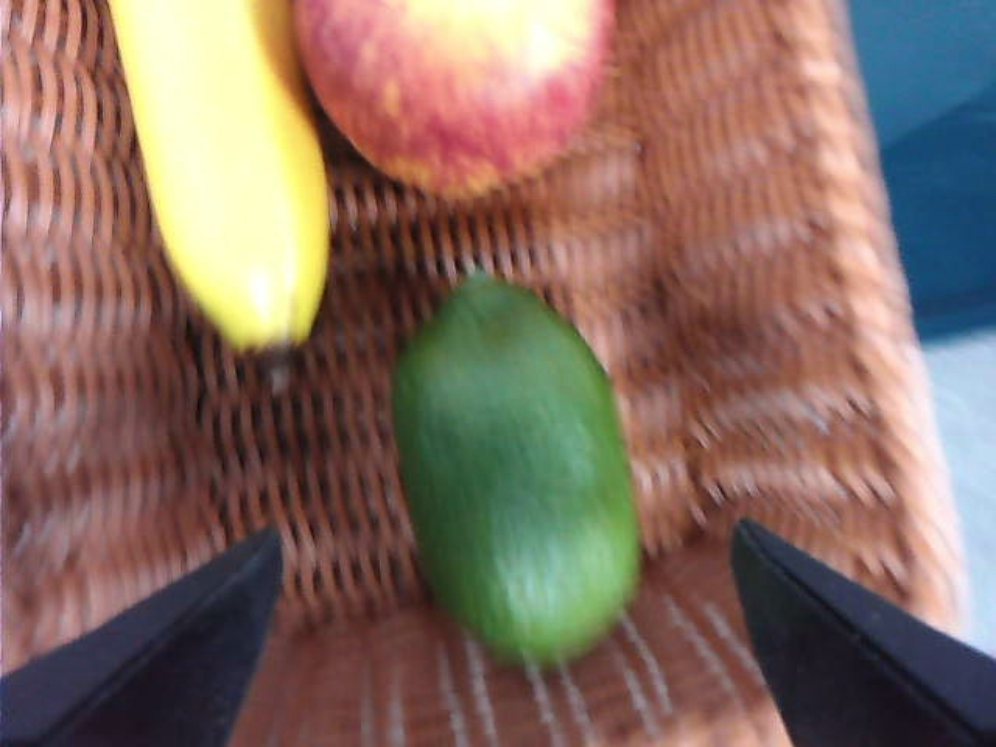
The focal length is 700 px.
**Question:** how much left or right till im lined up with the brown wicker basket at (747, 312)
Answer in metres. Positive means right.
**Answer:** 0.059

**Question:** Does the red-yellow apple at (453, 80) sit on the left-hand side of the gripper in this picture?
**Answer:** Yep

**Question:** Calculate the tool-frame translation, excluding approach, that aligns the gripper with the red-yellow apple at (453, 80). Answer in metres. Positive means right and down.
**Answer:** [-0.012, -0.076]

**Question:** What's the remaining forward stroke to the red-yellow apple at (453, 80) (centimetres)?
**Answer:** 4.6

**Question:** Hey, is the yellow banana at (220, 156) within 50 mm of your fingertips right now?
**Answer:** Nope

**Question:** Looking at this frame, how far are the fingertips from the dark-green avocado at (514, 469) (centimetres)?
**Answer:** 2.2

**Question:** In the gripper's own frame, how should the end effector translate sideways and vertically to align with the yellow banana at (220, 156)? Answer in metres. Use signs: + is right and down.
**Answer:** [-0.063, -0.061]

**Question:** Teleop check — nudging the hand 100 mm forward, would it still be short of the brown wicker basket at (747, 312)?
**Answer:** Nope

